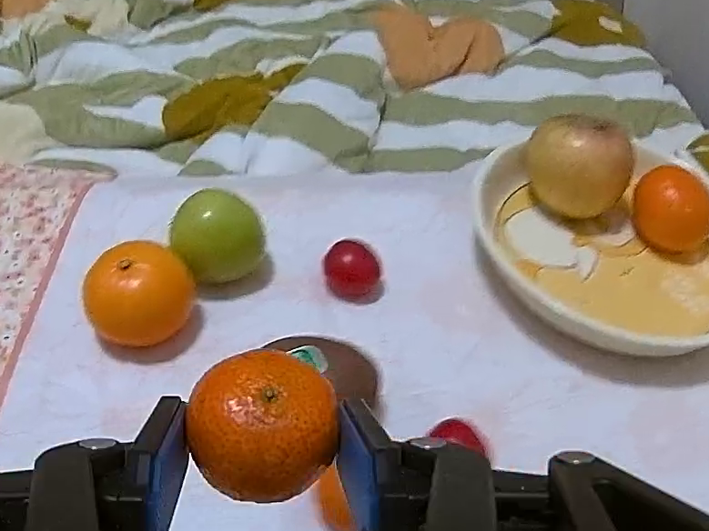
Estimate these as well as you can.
1. In actual dimensions, is the red cherry tomato at [350, 267] or the yellowish apple at [578, 167] shorter in length?
The red cherry tomato
2. In the frame, is the red cherry tomato at [350, 267] to the right or to the left of the yellowish apple at [578, 167]?
Left
3. Which way, left or right, should the yellowish apple at [578, 167] be dragged across the image to reach the orange mandarin?
Left
4. which way does the yellowish apple at [578, 167] need to move to get to the green apple at [218, 235]? left or right?
Left
5. In this photo, which way must the yellowish apple at [578, 167] travel vertically to reach the red cherry tomato at [350, 267]: up or down?
Down
6. Compared to the yellowish apple at [578, 167], which way vertically is the orange mandarin in the image, down or up?
Down
